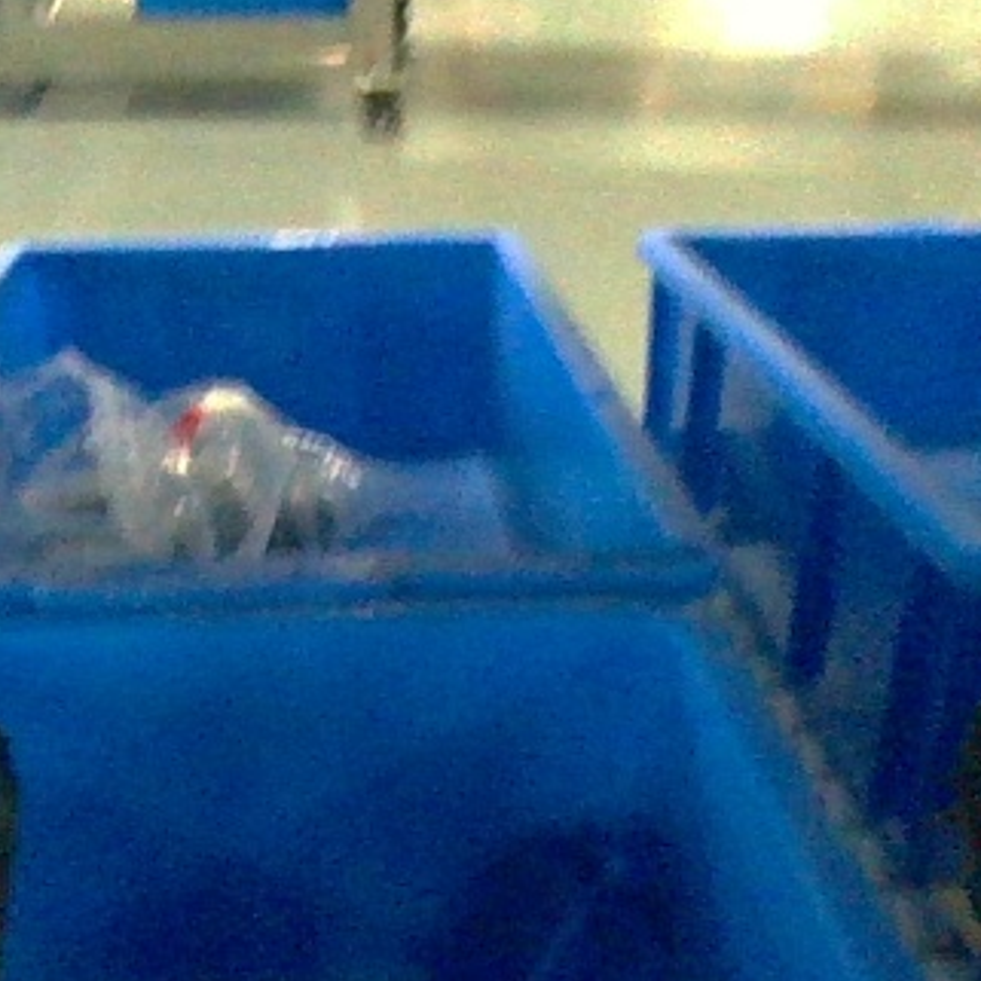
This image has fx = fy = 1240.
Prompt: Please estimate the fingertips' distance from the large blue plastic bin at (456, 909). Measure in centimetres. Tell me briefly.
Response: My estimate: 36.2 cm.

